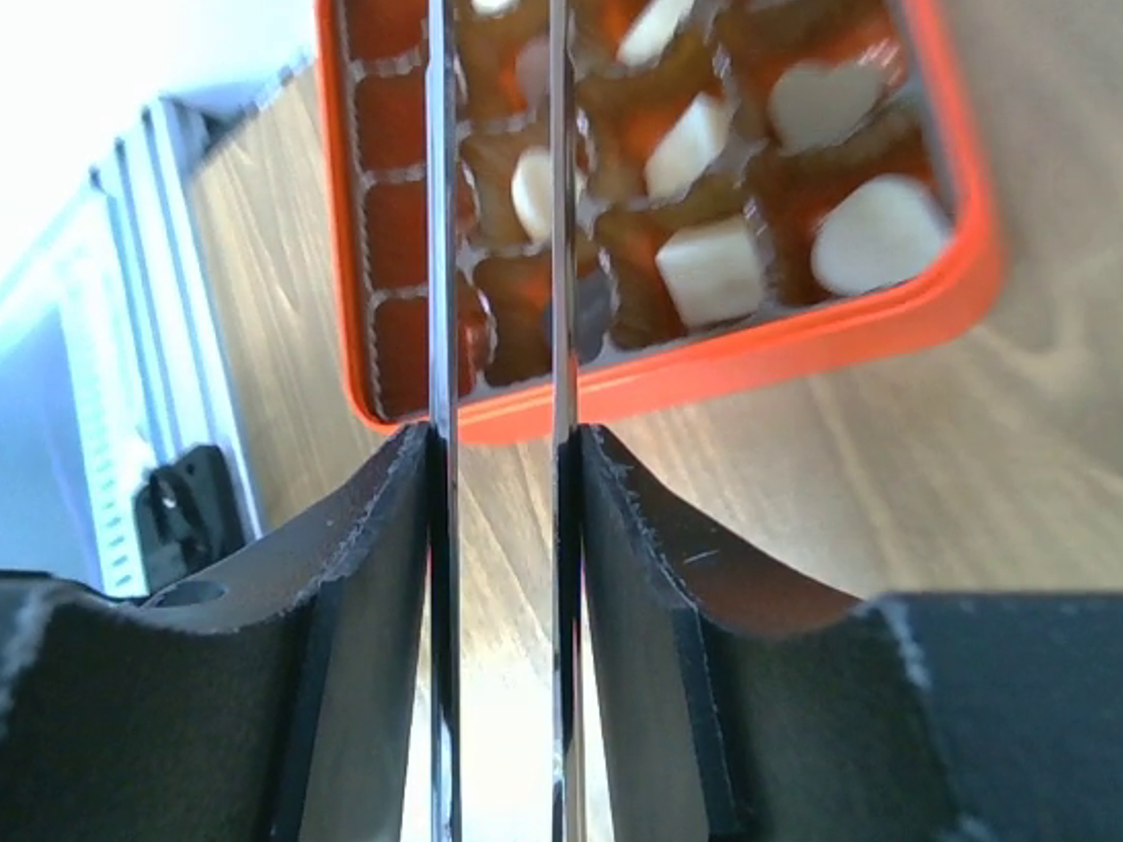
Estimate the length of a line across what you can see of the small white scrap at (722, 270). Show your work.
Physical size ~ 2.6 cm
Edge pixels: (666, 285), (757, 262)
Size in pixels = sqrt((757 - 666)**2 + (285 - 262)**2) = 94 px
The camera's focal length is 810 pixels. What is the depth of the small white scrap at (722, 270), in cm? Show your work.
Distance = focal length * physical size / size in pixels = 810 * 2.6 / 94 = 22.4 cm
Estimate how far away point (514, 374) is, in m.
0.250
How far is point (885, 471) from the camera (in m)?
0.216
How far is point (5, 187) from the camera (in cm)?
48.2
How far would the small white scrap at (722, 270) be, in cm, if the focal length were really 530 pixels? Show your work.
Distance = focal length * physical size / size in pixels = 530 * 2.6 / 94 = 14.7 cm
